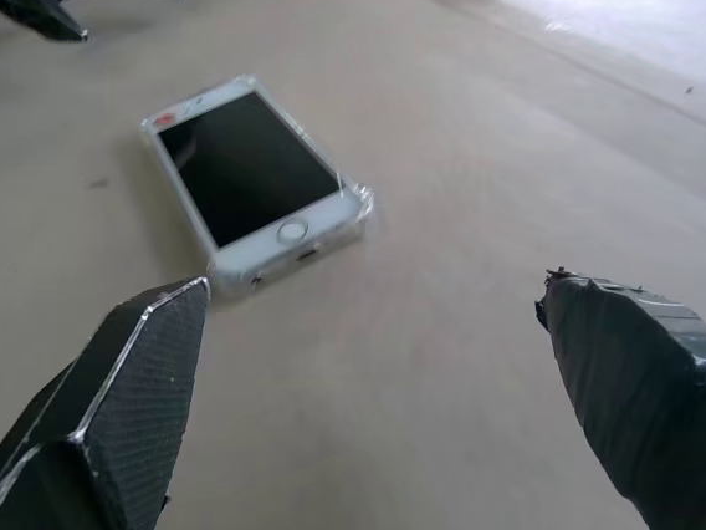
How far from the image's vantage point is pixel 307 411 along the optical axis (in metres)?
0.13

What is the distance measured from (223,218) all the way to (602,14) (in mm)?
204

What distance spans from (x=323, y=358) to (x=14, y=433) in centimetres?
9.5

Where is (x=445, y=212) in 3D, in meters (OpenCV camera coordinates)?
(0.034, -0.020, 0.182)

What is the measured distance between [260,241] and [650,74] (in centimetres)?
17.5

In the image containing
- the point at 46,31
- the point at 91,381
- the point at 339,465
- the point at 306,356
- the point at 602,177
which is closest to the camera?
the point at 91,381

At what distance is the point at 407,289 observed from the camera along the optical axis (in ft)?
0.53

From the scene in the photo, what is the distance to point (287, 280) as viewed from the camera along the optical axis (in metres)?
0.17

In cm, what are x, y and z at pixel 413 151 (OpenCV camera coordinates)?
(2.5, -4.7, 20.5)

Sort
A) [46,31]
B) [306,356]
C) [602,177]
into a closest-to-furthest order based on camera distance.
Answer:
1. [306,356]
2. [602,177]
3. [46,31]

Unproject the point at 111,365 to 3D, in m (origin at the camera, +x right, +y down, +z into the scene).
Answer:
(-0.032, 0.013, 0.064)

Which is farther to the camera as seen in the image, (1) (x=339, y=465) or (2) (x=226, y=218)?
(2) (x=226, y=218)

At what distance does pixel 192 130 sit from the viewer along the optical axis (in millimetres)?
219

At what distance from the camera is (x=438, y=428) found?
12.8 centimetres

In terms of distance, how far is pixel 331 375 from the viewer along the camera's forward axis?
5.58 inches

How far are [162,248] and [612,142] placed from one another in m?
0.18

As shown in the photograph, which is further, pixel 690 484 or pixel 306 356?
pixel 306 356

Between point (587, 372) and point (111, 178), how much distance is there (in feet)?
0.70

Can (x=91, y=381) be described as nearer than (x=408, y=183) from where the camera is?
Yes

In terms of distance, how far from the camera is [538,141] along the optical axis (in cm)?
19.5

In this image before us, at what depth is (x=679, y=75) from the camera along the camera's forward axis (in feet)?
0.66

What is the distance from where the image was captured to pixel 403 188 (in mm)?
192

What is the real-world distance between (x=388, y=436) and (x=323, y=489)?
0.84 inches
